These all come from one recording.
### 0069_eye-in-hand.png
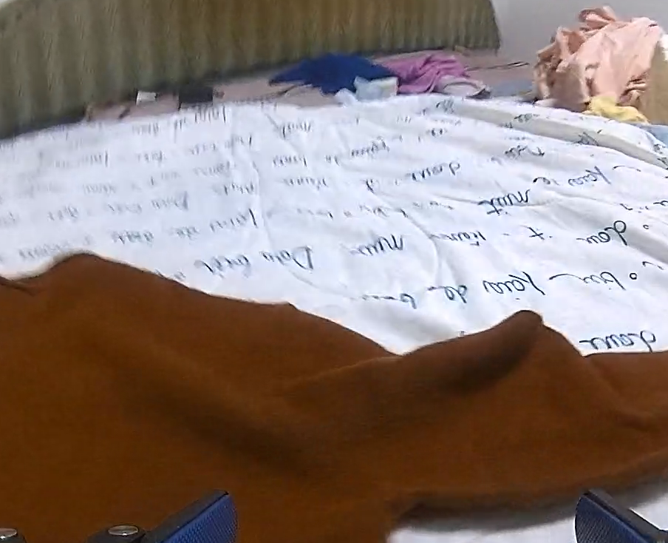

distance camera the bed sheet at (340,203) 17.6 in.
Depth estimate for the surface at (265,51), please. Estimated at 57.7 in.
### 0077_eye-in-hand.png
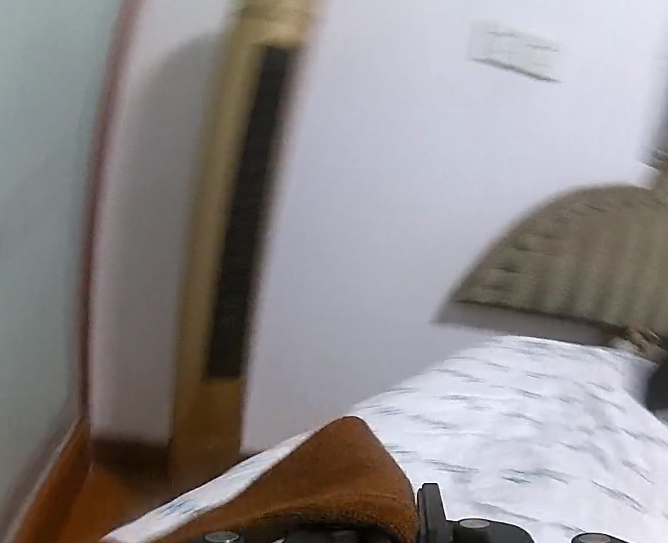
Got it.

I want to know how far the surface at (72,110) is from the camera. Its depth is about 32.9 in.
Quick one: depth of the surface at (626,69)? Roughly 41.7 in.
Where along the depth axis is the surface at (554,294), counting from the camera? About 42.7 in from the camera.
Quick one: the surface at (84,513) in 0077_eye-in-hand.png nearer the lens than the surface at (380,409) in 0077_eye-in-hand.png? no
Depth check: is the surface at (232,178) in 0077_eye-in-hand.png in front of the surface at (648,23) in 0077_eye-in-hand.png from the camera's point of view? yes
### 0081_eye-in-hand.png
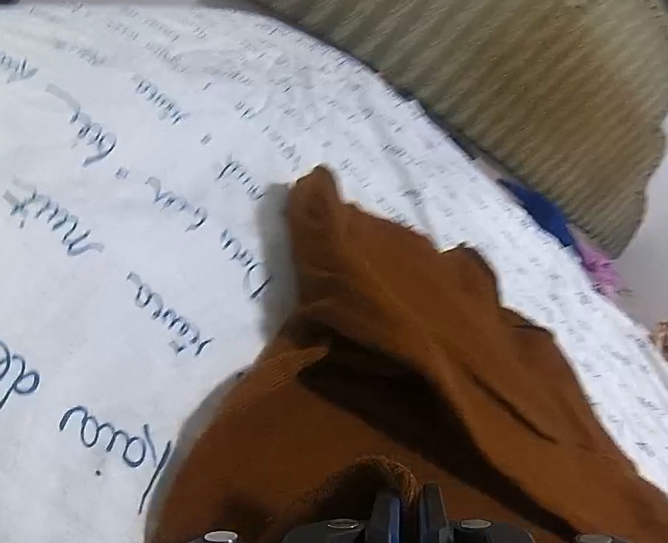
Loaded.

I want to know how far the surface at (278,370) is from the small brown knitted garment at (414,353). Approximately 2.3 in.
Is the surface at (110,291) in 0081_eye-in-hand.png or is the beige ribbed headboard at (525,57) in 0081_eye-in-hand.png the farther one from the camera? The beige ribbed headboard at (525,57) in 0081_eye-in-hand.png is further away.
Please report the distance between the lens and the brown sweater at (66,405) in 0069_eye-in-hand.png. Looks like 9.3 in.
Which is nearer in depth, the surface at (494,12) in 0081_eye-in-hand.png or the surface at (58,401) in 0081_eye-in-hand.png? The surface at (58,401) in 0081_eye-in-hand.png is closest.
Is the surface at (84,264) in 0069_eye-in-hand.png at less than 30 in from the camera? yes
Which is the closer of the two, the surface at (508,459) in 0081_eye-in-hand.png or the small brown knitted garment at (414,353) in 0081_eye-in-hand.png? The closer one is the small brown knitted garment at (414,353) in 0081_eye-in-hand.png.
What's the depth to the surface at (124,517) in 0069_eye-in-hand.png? The surface at (124,517) in 0069_eye-in-hand.png sits about 7.3 in away.
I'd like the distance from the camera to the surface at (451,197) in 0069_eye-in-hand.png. 17.9 in, roughly.
